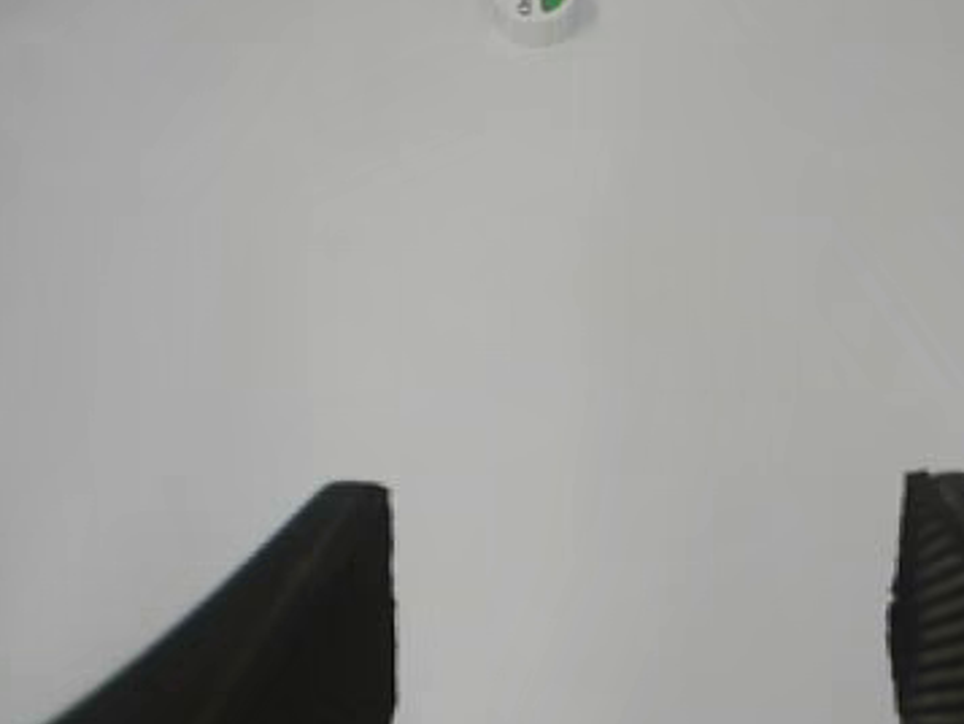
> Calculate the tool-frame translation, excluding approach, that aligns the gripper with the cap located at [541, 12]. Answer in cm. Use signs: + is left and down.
[+3.5, +3.7]
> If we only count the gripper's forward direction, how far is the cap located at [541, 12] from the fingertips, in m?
0.405
